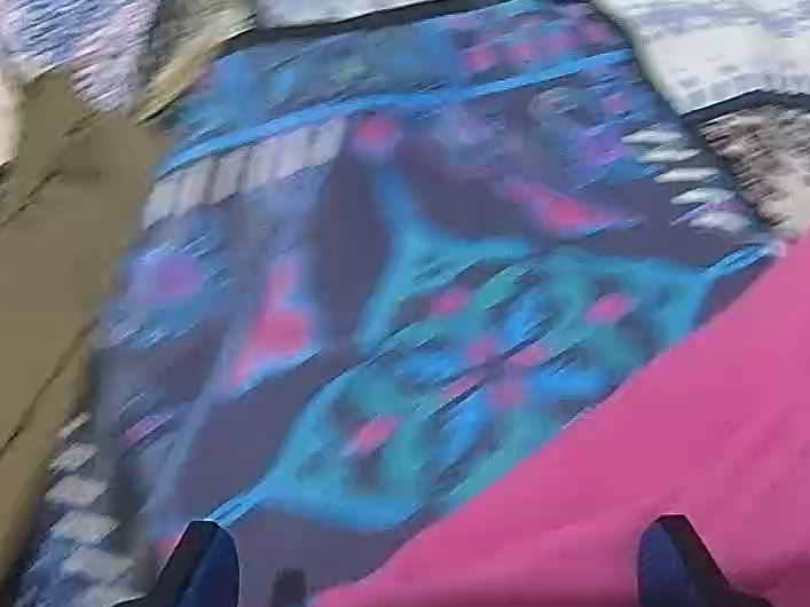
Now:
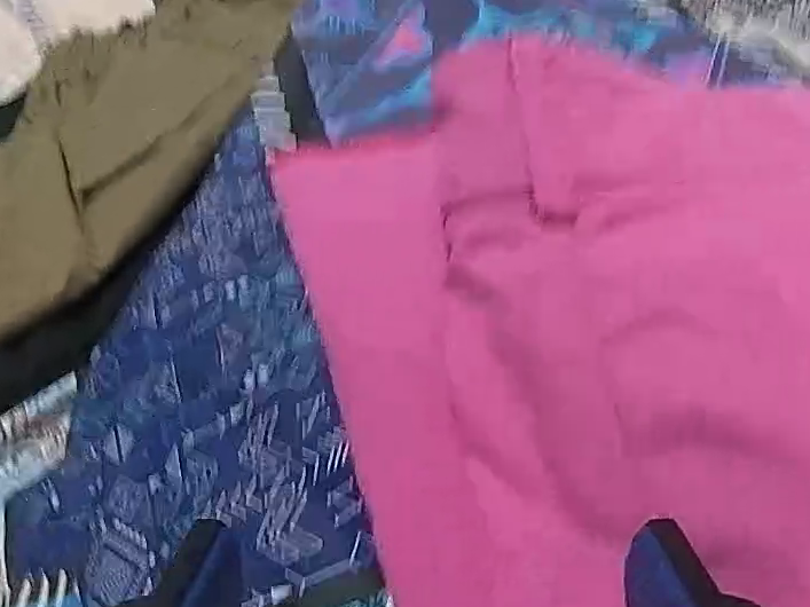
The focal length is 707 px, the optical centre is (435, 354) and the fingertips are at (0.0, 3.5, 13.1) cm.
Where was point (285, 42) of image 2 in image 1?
[100, 345]
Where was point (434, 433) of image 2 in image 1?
out of view
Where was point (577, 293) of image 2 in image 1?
out of view
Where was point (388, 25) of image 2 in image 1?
[246, 302]
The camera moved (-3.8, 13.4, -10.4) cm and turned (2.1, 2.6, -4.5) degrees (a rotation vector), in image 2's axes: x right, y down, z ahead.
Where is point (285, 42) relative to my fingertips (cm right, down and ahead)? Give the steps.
Same point in image 1: (100, 345)
Lens distortion: too large to triangulate
Depth by eye: about 28.0 cm
Right of the camera: about -6.5 cm
Down from the camera: about -13.5 cm
Offset = (right, down, depth) - fingertips = (-6.5, -13.5, 28.0) - (0.0, 3.5, 13.1) = (-6.5, -17.0, 14.9) cm
If I closed now, would that point be between the fingertips? no
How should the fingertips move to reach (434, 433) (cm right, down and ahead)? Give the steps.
Same point in image 1: out of view, so can't triangulate
Depth by eye: about 14.4 cm
Right of the camera = (x - centre x) * depth / focal length = (434 - 435) * 14.4 / 707 = 0.0 cm
Down from the camera = (y - centre y) * depth / focal length = (433 - 354) * 14.4 / 707 = 1.6 cm
Offset = (right, down, depth) - fingertips = (0.0, 1.6, 14.4) - (0.0, 3.5, 13.1) = (0.0, -1.9, 1.3) cm
If I closed now, would that point be between the fingertips? no
